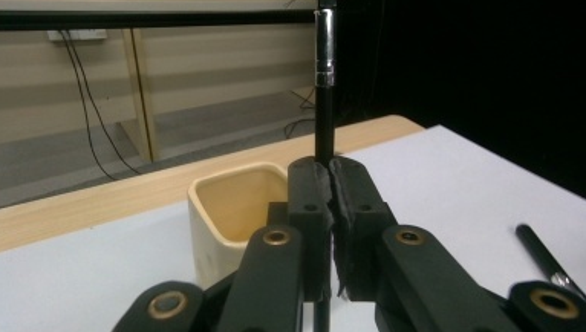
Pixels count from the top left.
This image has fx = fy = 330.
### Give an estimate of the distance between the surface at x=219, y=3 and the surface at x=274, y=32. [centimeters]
About 59.7 centimeters.

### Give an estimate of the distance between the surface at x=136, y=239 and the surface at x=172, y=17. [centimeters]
About 81.3 centimeters.

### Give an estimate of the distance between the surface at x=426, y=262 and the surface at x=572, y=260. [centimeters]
About 43.8 centimeters.

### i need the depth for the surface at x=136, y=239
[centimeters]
I'd say 33.8 centimeters.

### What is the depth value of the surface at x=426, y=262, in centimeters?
The depth is 6.5 centimeters.

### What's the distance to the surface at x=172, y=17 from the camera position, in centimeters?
Estimated at 94.8 centimeters.

